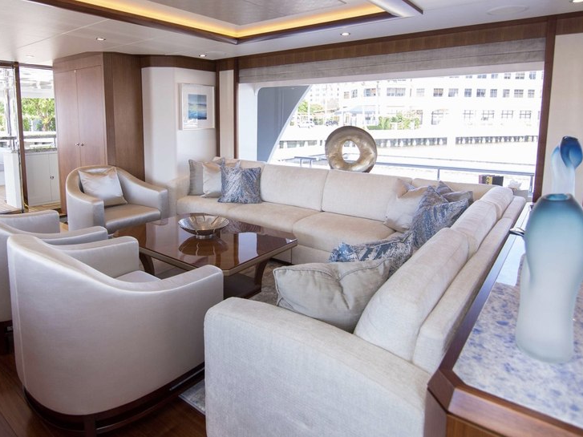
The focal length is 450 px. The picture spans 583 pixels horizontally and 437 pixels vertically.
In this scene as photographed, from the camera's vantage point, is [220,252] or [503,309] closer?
[503,309]

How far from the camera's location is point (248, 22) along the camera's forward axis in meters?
4.10

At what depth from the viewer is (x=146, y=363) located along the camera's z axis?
1941mm

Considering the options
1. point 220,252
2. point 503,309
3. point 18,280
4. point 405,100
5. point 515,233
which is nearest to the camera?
point 503,309

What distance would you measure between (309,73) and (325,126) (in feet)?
9.57

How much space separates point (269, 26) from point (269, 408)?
3702mm

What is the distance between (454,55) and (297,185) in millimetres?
1846

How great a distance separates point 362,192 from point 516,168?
9.82 ft

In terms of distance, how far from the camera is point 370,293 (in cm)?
169

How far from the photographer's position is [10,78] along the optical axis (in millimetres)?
5856

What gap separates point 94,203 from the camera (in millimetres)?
4181

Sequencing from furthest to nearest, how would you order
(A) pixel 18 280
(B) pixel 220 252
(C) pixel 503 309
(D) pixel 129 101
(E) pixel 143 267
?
(D) pixel 129 101
(E) pixel 143 267
(B) pixel 220 252
(A) pixel 18 280
(C) pixel 503 309

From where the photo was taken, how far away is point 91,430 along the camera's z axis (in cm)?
187

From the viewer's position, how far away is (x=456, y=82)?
6.73 m

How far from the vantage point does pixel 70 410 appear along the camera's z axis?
184 centimetres

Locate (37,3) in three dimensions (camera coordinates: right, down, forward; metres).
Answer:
(-1.70, -1.44, 2.84)

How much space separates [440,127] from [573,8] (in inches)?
148

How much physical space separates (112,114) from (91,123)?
0.35 meters

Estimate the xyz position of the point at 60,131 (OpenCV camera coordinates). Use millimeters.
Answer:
(-3136, -1179, 5788)

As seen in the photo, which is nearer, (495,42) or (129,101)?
(495,42)

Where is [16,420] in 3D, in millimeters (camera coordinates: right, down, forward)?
(-1298, 956, 1989)

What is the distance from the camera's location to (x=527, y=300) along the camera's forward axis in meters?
1.20

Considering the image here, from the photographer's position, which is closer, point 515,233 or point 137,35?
point 515,233
